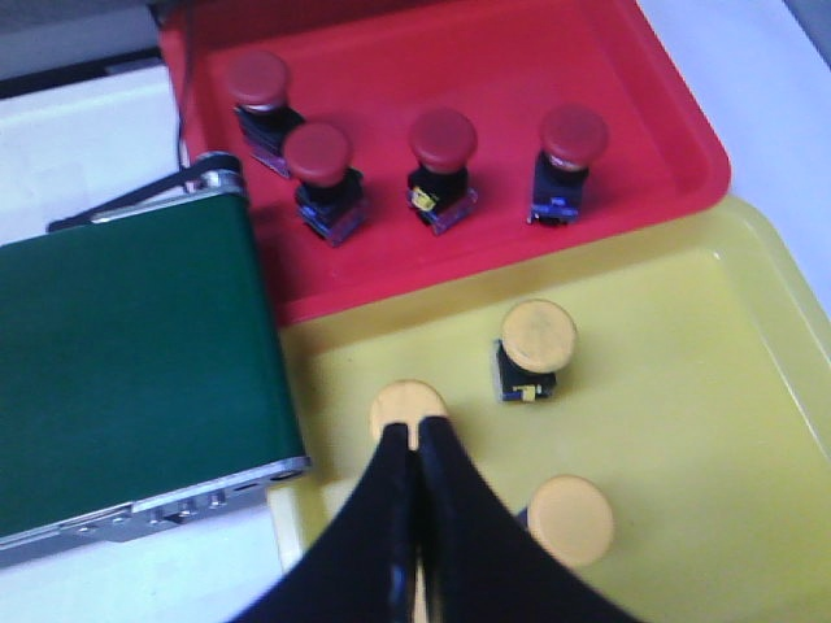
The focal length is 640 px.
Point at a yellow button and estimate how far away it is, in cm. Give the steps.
Position in the image: (538, 330)
Opposite edges: (501, 336), (575, 336)
Apparent size = 575 - 501 = 74 px
Actual size ≈ 3.6 cm
Depth = focal length · actual size / apparent size = 640 · 3.6 / 74 = 31.1 cm
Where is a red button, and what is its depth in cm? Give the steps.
Position in the image: (443, 135)
Opposite edges: (421, 162), (465, 118)
Apparent size = √((465 - 421)² + (162 - 118)²) = 62 px
Actual size ≈ 3.6 cm
Depth = focal length · actual size / apparent size = 640 · 3.6 / 62 = 37.2 cm
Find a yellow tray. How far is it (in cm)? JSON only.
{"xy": [691, 405], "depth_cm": 37.1}
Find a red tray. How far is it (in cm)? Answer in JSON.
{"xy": [500, 61], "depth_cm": 47.2}
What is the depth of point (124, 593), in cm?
33.6
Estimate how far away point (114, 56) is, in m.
0.470
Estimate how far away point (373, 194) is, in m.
0.427
